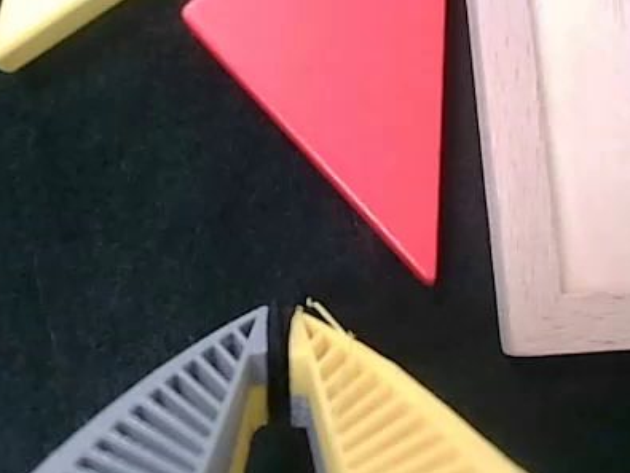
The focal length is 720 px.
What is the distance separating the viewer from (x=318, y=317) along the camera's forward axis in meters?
0.137

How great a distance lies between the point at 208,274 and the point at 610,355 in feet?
0.253

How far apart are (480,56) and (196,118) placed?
0.056 metres

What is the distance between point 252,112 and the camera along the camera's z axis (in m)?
0.141

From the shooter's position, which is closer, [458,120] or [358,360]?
[358,360]

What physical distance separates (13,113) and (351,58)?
0.067 metres

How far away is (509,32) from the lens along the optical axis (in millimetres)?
138

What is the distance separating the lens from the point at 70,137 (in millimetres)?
142

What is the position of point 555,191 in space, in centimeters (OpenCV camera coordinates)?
(4.6, -0.8, 13.7)

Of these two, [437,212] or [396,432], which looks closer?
[396,432]

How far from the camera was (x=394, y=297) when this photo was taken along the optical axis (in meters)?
0.138

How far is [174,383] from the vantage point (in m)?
0.107

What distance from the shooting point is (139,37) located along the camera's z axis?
0.143 meters

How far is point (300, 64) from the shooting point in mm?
136

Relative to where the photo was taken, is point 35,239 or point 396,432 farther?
point 35,239

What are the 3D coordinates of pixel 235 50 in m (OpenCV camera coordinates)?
(-0.015, -0.035, 0.136)

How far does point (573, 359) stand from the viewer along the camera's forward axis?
0.448ft

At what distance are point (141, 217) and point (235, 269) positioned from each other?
0.021 metres

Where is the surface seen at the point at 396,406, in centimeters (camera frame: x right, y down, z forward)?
(1.2, 2.4, 10.4)
